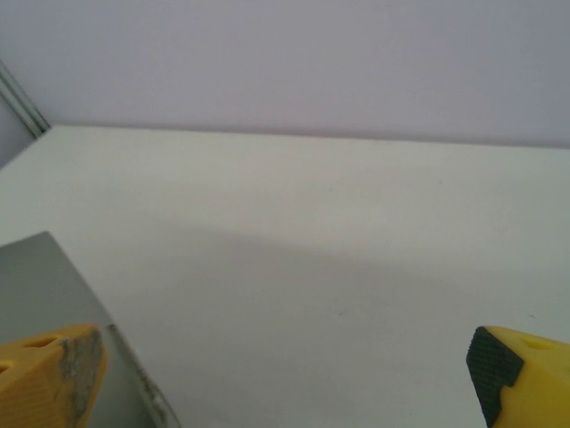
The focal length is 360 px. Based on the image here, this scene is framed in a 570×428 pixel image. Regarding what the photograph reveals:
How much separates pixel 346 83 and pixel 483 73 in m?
0.159

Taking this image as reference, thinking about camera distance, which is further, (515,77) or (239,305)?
(515,77)

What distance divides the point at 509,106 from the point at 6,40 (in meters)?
0.768

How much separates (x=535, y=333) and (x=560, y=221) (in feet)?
0.439

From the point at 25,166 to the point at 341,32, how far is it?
0.587 meters

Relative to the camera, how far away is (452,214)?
1.290ft

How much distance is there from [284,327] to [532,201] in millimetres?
295

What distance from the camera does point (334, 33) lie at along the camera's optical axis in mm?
427

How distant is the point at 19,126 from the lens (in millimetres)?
729

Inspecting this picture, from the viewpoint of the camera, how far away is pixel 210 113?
57.8 centimetres

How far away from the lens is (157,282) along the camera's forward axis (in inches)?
15.86

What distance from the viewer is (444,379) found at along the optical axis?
0.929 feet

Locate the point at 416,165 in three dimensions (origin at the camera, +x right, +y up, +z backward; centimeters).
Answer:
(16.5, 6.2, -45.8)

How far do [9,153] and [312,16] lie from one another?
0.676 meters

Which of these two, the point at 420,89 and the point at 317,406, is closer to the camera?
the point at 317,406

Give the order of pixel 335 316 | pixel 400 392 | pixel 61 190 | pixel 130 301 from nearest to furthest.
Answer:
pixel 400 392 < pixel 335 316 < pixel 130 301 < pixel 61 190

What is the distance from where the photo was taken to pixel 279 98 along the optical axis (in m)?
0.519

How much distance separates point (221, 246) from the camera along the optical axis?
423mm

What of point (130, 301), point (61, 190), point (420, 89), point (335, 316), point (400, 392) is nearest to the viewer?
point (400, 392)

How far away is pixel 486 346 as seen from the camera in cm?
8.8

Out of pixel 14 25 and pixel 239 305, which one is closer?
pixel 239 305

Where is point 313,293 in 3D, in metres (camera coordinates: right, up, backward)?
(0.028, -0.078, -0.357)

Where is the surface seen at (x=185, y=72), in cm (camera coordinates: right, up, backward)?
(-14.8, 21.1, -53.5)
